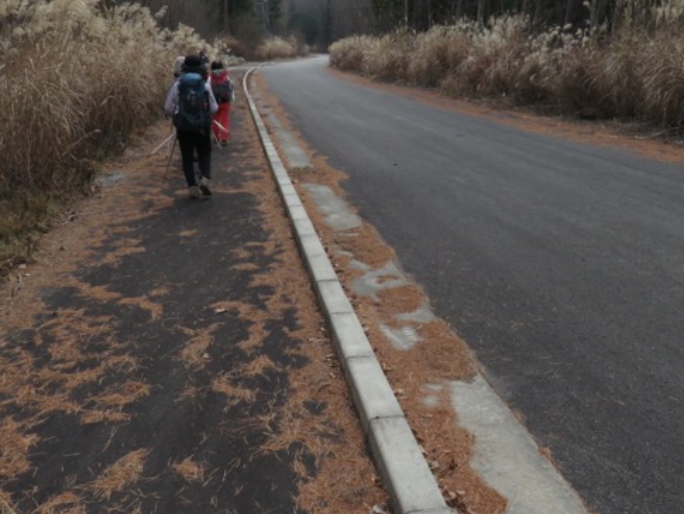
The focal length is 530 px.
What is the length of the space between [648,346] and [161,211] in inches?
198

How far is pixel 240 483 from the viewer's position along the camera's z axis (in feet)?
7.86

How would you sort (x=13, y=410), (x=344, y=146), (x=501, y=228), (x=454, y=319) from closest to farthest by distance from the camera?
(x=13, y=410)
(x=454, y=319)
(x=501, y=228)
(x=344, y=146)

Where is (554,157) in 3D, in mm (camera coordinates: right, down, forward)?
(3198, -1527, 8147)

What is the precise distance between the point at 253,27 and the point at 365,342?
51570mm

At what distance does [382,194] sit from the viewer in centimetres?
657

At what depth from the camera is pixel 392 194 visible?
6.54 metres

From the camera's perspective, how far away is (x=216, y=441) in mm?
2635

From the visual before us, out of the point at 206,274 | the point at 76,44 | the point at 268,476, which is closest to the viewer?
the point at 268,476

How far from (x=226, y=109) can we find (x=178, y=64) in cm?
267

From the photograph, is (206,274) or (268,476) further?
(206,274)

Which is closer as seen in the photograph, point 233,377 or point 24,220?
point 233,377

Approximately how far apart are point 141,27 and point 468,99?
9.06 metres

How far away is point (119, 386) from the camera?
3047 mm

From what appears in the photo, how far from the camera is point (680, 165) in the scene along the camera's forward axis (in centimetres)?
744

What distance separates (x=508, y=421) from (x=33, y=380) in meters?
2.66

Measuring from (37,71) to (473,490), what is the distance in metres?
6.62

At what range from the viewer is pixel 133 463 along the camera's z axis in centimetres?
249

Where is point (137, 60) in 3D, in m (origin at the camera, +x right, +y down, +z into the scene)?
(-4.06, -3.91, 10.09)

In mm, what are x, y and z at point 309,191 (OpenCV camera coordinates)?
(-428, -854, 6755)

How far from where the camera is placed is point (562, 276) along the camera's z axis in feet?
13.9

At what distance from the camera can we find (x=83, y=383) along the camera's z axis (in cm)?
308

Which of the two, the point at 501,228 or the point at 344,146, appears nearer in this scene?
the point at 501,228
